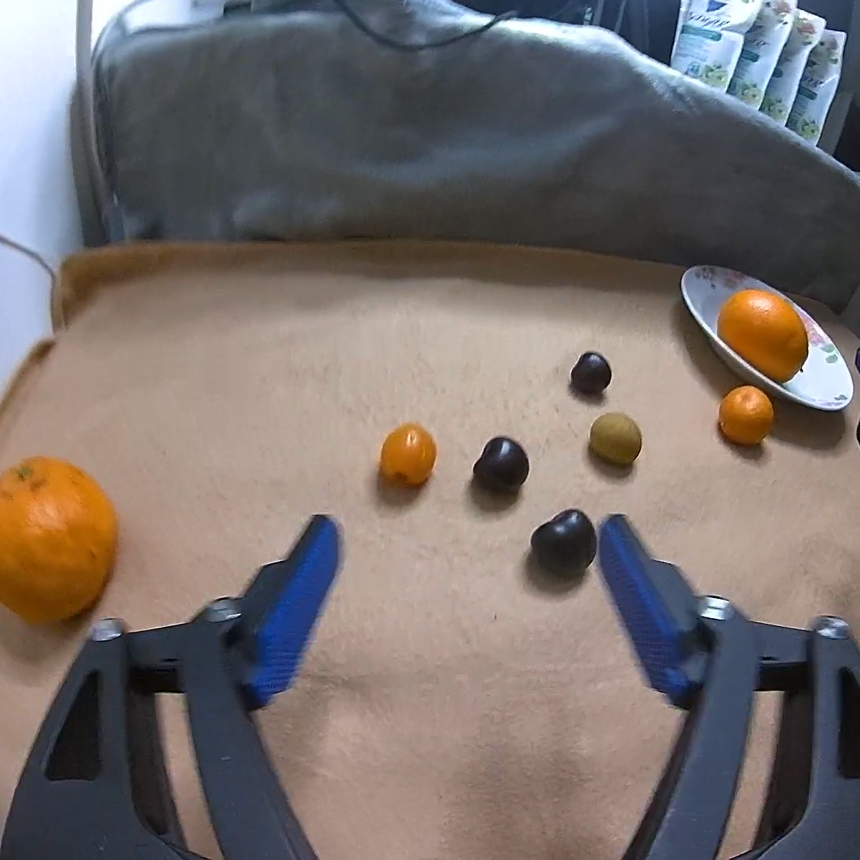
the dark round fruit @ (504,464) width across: 2 centimeters
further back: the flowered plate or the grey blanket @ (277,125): the flowered plate
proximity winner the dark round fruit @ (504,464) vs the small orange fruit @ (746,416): the dark round fruit
